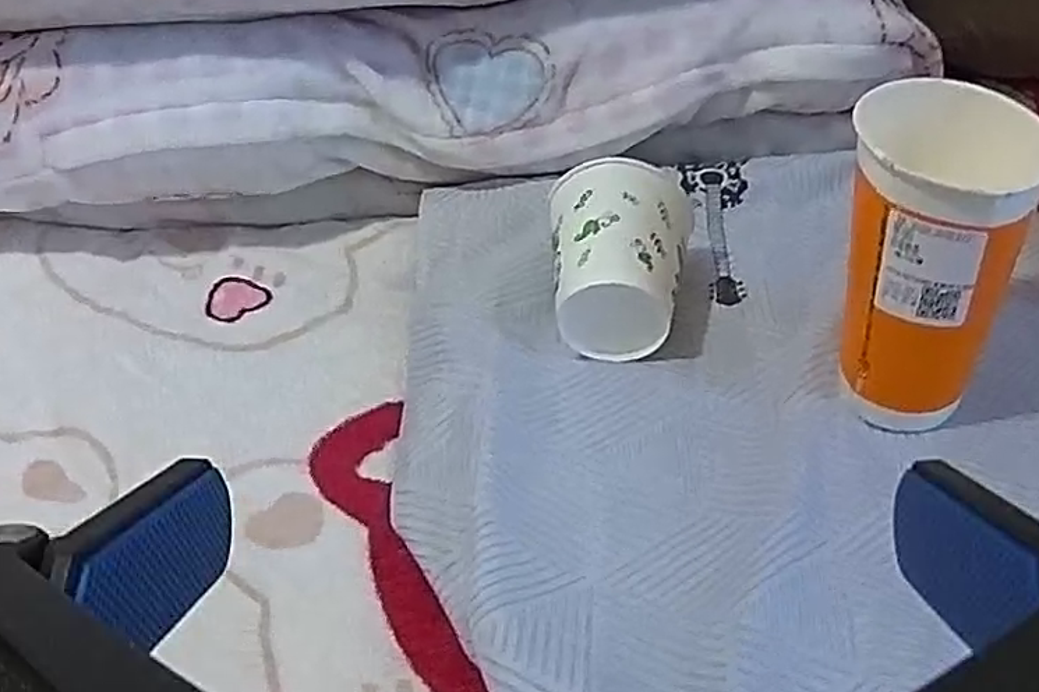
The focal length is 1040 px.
Question: If a robot asked for the item further left, in the camera's view, chose wrongly, which did it take, the small floral cup located at (619, 260) or the orange cup located at (937, 274)?
Answer: the orange cup

Question: If I drag the small floral cup located at (619, 260) straight toward the orange cup located at (937, 274), which way does it move in the image, right or left?
Answer: right

